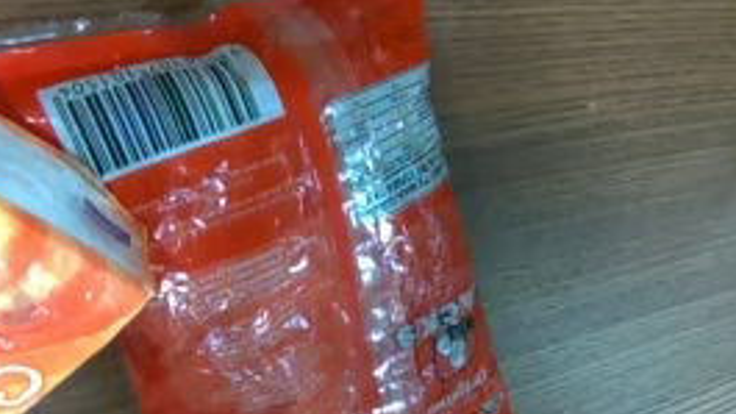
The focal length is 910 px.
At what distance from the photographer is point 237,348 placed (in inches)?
8.08

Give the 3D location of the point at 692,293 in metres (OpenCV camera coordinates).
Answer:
(0.130, 0.035, 0.346)

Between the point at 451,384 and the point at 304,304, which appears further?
the point at 451,384

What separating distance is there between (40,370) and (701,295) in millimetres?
259

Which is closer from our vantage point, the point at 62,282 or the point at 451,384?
the point at 62,282

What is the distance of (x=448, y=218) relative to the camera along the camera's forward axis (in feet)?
0.773

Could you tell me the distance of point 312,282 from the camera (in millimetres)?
209

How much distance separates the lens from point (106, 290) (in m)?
0.172

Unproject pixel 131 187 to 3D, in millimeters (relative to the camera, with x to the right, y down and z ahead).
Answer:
(-46, -4, 187)

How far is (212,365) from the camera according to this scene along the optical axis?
0.205 m

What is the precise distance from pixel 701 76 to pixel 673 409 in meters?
0.141

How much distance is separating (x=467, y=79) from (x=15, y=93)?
125 millimetres

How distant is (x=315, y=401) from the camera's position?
21.9cm

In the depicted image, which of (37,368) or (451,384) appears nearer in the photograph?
(37,368)

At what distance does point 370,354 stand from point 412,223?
0.034m

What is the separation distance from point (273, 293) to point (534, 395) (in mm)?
145

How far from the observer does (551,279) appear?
303 mm

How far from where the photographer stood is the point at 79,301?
0.561 ft

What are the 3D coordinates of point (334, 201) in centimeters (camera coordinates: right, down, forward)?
(-0.7, -0.1, 20.7)

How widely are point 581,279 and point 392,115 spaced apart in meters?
0.127

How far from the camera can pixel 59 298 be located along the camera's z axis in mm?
170

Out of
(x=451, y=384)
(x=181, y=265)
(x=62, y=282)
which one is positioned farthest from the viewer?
(x=451, y=384)

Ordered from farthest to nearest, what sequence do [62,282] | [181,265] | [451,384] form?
[451,384] > [181,265] > [62,282]
